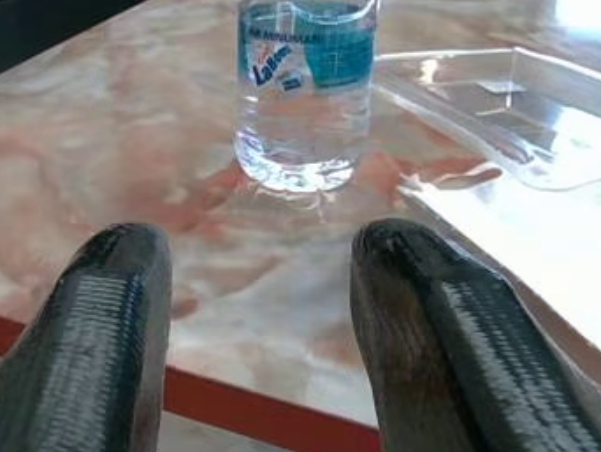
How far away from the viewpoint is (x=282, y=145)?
0.287 metres

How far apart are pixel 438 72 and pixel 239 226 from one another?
0.591ft

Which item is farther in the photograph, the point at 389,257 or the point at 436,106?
the point at 436,106

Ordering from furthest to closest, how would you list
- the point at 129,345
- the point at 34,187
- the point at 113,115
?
the point at 113,115 > the point at 34,187 > the point at 129,345

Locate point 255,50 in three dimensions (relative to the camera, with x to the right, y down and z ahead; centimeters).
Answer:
(-1.8, -6.9, 27.4)

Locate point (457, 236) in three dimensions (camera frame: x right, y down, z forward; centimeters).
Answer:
(4.8, 0.3, 22.6)

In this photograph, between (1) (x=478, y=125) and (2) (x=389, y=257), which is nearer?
(2) (x=389, y=257)

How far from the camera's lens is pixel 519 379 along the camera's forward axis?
0.065 meters

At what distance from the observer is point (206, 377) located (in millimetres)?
200

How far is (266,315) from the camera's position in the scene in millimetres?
225

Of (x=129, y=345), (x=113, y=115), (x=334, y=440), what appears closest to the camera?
(x=129, y=345)

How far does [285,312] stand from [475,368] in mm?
163

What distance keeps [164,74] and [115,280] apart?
1.174ft

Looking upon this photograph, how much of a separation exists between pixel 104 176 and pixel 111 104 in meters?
0.084

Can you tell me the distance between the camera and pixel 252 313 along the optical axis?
224 millimetres

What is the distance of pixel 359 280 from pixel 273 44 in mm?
185

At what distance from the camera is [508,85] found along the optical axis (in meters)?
0.394

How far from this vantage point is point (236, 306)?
22.7 centimetres

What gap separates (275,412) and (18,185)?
15.5 cm

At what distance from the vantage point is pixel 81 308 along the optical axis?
67mm

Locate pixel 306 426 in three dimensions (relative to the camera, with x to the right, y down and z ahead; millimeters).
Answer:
(1, 55, 197)

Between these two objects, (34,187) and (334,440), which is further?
(34,187)

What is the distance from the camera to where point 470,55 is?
0.408 m
